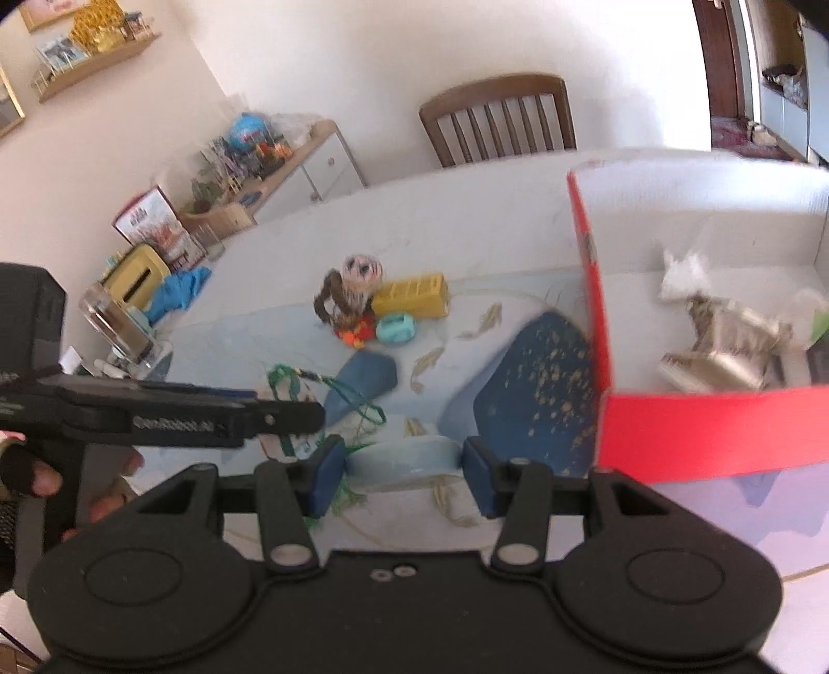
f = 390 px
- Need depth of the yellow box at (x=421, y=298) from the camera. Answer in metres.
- I'd estimate 0.362 metres.
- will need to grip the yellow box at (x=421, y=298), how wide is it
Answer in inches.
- Around 1.5 inches across.
